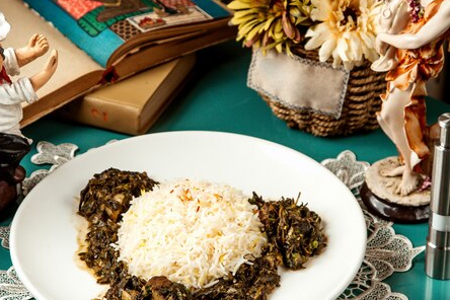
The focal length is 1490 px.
Question: Tell me the distance from the camera to the chef figurine at column 0, row 92. No need to be exact. Don't use digits.
Answer: One hundred twenty-two centimetres

